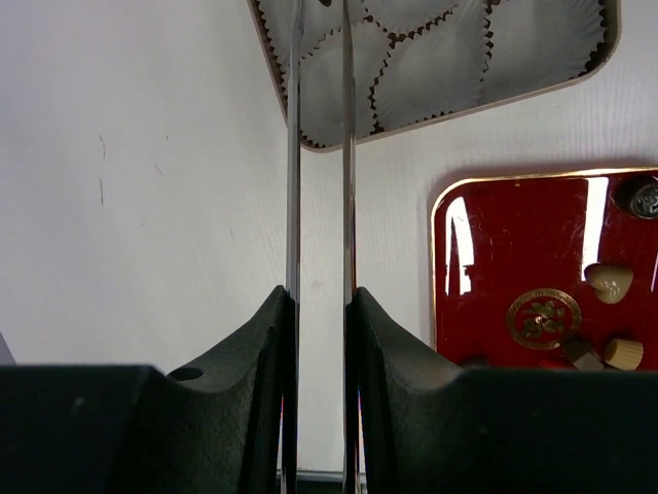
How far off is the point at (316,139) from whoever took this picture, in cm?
27.0 centimeters

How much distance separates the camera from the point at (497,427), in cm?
3.4 centimeters

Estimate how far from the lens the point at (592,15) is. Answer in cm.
21.4 centimeters

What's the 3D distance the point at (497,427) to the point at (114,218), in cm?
40.0 centimeters

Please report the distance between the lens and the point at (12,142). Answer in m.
0.364 meters

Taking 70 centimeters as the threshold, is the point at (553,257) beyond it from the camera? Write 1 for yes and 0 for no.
0

